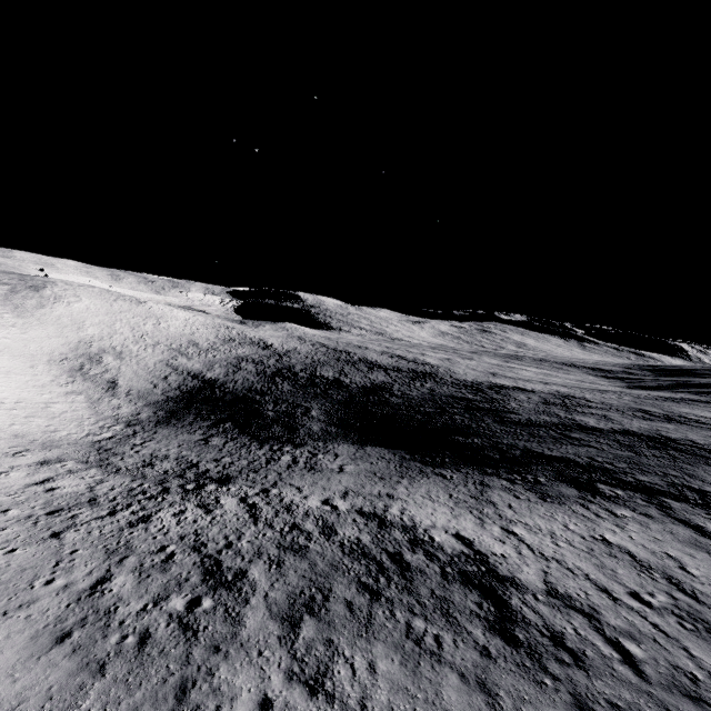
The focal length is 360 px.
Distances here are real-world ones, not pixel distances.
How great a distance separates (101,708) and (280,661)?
3797 millimetres

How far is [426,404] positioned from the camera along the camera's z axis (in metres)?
53.1

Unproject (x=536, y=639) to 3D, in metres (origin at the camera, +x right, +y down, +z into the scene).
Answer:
(5.22, 8.22, 10.29)

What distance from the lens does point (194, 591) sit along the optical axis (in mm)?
11875

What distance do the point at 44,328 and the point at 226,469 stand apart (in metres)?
59.5

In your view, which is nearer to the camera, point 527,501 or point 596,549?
point 596,549

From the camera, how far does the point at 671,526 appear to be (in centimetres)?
1831

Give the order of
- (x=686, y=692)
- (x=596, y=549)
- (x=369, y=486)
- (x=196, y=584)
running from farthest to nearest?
(x=369, y=486) → (x=596, y=549) → (x=196, y=584) → (x=686, y=692)

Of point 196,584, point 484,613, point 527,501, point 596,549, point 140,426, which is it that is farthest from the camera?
point 140,426

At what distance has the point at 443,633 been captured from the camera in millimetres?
10375

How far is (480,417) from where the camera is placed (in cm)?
4553

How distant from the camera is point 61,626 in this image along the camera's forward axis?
9.80m

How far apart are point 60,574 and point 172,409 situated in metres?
43.9

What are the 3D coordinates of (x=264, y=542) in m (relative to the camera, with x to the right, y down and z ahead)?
(-4.04, 8.35, 15.85)

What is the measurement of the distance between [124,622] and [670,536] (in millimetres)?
23009

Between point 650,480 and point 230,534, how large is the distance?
27.9 meters

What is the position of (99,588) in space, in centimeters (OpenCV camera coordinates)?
(-843, 766, 1170)

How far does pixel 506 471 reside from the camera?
27.7 m

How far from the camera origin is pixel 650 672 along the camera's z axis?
9.23m

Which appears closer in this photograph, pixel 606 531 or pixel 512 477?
pixel 606 531

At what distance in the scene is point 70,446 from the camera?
1335 inches

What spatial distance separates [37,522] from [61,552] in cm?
439

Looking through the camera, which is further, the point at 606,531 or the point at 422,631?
the point at 606,531
